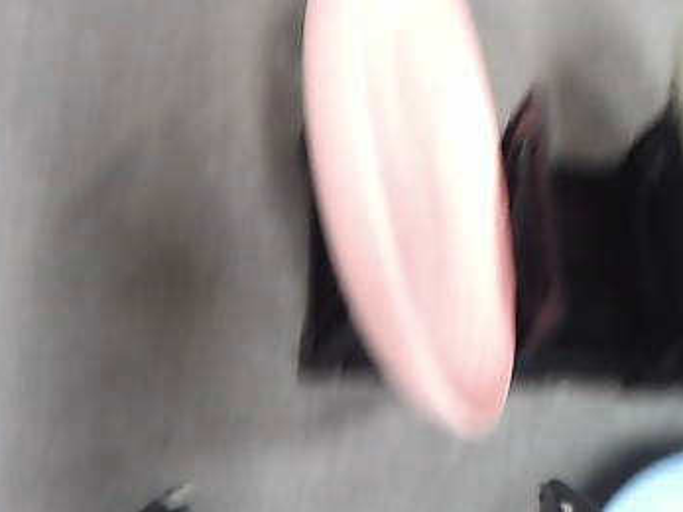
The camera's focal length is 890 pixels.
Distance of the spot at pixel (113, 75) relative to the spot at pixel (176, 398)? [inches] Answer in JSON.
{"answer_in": 6.2}
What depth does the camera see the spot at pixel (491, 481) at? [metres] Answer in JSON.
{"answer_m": 0.396}
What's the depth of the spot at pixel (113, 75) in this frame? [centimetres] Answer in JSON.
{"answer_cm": 42.7}
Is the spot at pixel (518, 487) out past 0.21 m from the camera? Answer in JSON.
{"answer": true}
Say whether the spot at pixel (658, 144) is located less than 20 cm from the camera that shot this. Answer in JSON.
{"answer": false}
